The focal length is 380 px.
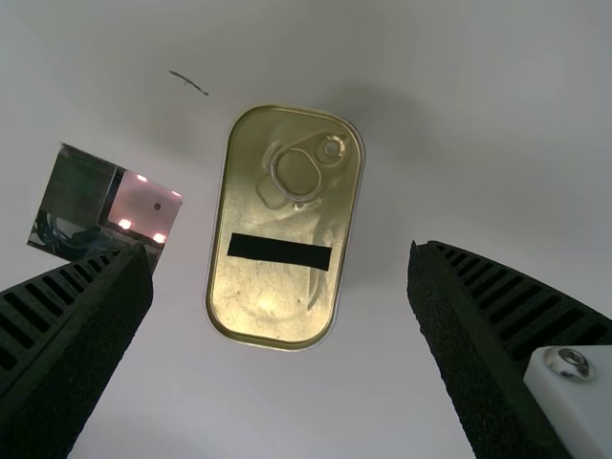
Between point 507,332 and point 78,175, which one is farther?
point 78,175

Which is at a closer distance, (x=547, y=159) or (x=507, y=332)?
(x=507, y=332)

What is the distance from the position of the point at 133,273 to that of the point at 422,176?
0.507ft

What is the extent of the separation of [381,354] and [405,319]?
0.97 inches

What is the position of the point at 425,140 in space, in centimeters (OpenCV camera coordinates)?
(6.3, -4.8, 20.1)

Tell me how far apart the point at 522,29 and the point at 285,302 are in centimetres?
19.1

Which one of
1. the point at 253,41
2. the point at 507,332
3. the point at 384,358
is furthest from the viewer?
the point at 384,358

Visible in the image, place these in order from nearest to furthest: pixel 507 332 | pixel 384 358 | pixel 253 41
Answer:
pixel 507 332, pixel 253 41, pixel 384 358

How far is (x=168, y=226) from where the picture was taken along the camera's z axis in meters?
0.206

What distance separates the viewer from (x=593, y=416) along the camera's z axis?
5.3 centimetres

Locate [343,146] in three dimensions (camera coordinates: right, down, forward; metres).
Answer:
(0.019, -0.043, 0.198)

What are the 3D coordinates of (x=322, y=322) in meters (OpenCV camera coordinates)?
(0.009, 0.051, 0.207)

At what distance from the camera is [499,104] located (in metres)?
0.199

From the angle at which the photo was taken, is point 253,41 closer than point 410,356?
Yes

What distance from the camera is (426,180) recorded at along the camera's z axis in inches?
8.01

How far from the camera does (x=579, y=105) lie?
0.654 feet

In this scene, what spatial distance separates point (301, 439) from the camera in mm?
221

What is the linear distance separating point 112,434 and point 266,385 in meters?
0.097

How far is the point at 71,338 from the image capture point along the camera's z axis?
0.073 m

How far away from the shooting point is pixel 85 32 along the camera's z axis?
19.3 cm

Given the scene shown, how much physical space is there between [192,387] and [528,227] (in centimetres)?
21.2

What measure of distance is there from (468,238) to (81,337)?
0.189 metres

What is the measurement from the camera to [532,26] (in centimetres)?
19.4
